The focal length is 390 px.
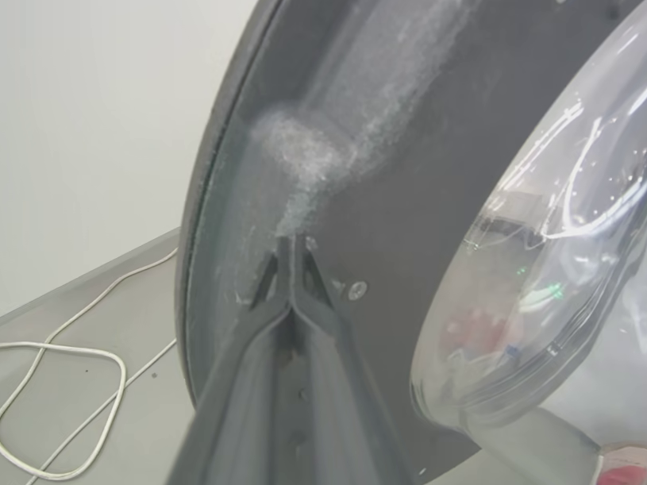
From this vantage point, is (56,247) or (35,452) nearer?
(35,452)

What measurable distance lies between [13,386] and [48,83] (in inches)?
20.73

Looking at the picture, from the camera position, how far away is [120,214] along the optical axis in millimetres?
749

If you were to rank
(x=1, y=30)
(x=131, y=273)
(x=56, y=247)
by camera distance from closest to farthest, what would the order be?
(x=1, y=30) < (x=56, y=247) < (x=131, y=273)

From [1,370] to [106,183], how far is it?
397 mm

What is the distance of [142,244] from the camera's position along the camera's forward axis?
0.826 m

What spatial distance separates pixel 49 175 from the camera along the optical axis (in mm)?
617

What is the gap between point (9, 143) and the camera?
0.556 m

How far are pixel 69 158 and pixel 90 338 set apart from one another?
1.192 feet

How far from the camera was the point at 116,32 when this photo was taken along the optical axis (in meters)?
0.583

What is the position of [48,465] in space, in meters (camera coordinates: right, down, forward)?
(-0.411, 0.334, 0.568)

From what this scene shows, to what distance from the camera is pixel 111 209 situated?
0.731m

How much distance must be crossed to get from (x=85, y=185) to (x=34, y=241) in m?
0.129

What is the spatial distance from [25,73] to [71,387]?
52.4cm

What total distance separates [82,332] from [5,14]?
1.893ft

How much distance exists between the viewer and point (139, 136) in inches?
27.53

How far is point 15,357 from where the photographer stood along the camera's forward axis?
0.718 meters

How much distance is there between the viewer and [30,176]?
59.8cm

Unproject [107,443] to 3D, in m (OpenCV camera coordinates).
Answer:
(-0.338, 0.315, 0.605)

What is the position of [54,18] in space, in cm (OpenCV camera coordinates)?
(-38.8, -32.2, 51.8)

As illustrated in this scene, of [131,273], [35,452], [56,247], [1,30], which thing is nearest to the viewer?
[1,30]

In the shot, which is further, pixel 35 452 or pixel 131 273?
pixel 131 273

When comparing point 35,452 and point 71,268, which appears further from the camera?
point 71,268
